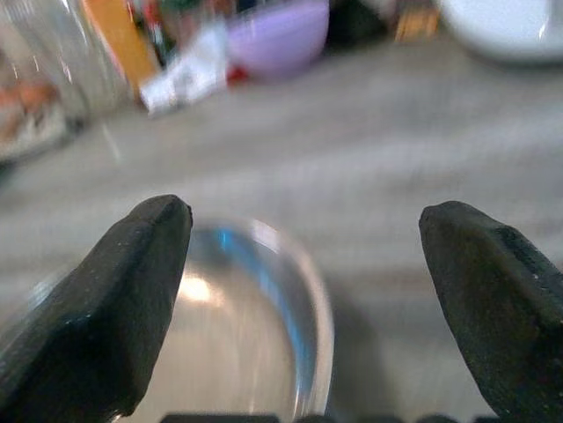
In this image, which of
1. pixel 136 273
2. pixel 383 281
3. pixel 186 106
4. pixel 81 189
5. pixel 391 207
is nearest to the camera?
pixel 136 273

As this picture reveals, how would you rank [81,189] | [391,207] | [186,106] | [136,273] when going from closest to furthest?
[136,273] → [391,207] → [81,189] → [186,106]

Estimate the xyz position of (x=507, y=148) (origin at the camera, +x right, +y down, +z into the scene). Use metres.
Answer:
(0.125, -0.032, 0.198)

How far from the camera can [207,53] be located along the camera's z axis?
487 millimetres

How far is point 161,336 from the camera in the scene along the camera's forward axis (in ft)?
0.244

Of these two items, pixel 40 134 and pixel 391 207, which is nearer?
pixel 391 207

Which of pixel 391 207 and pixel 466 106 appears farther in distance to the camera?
pixel 466 106

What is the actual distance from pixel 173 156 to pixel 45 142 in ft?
0.837

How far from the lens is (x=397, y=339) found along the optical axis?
128 millimetres

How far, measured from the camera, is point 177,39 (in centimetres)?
50.1

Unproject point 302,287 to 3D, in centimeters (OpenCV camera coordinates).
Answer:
(0.9, 3.5, 15.6)

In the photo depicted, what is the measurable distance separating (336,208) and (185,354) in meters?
0.105

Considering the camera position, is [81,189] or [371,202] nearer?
[371,202]

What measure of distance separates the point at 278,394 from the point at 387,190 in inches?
4.76

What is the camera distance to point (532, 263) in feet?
0.217

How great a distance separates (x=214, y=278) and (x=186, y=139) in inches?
8.44

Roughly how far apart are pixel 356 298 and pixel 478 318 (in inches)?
3.00

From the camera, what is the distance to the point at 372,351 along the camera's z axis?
0.127 metres

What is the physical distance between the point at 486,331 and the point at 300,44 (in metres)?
0.389

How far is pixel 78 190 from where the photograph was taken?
1.073ft

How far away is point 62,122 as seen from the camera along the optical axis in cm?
48.4

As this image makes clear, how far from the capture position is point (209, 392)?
133mm

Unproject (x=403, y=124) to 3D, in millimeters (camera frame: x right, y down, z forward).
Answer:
(86, -58, 252)
